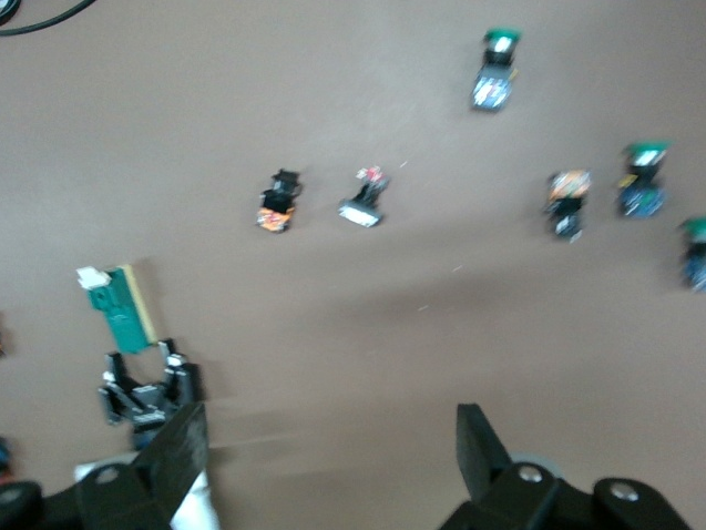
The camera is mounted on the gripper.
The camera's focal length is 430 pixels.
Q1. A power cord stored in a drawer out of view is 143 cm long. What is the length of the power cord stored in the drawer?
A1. The power cord in the drawer is 143 cm long.

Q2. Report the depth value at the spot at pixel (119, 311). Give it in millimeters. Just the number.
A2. 582

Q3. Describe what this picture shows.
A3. Several small, blurry objects in black, green, orange and blue are scattered on a plain brownish-grey surface, with black gripper jaws at the bottom edge.

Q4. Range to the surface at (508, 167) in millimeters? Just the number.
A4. 499

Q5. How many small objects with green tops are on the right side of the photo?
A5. Three objects

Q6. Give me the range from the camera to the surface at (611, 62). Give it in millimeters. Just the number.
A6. 460

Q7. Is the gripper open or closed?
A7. The gripper is open.

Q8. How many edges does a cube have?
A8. A cube has 12 edges.

